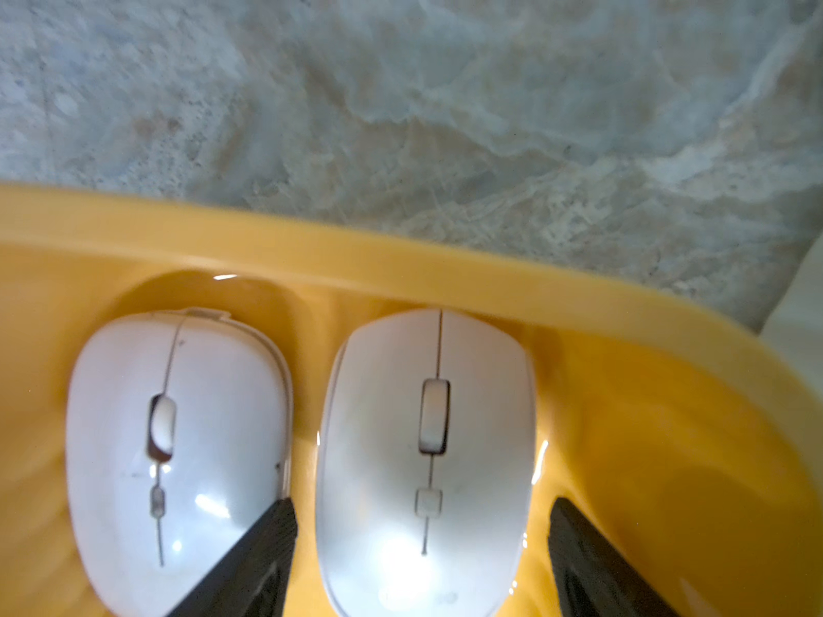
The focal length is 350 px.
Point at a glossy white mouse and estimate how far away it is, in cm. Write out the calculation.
Location: (181, 391)
Edge pixels: (66, 463), (288, 463)
Apparent size = 288 − 66 = 222 px
Actual size ≈ 5.7 cm
Depth = focal length × actual size / apparent size = 350 × 5.7 / 222 = 9.0 cm
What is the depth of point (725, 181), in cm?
9.7
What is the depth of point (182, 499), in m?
0.09
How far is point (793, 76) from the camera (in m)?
0.09
